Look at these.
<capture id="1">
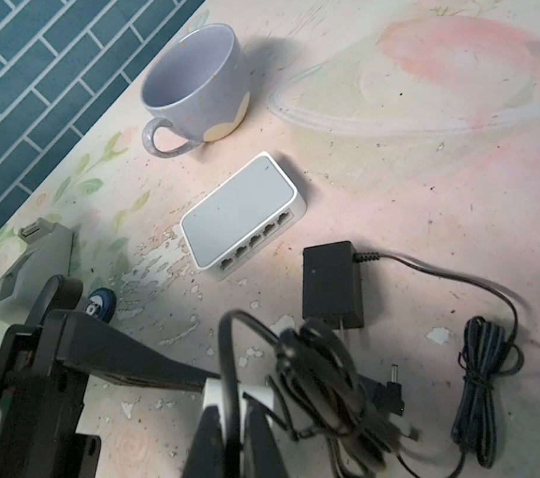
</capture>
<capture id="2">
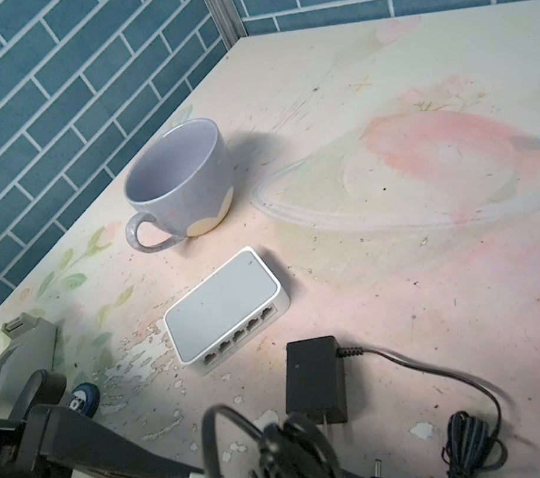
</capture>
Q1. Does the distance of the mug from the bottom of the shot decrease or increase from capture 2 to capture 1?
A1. increase

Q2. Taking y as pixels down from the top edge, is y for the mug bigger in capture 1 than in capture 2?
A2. no

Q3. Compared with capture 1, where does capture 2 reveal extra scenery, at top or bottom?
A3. top

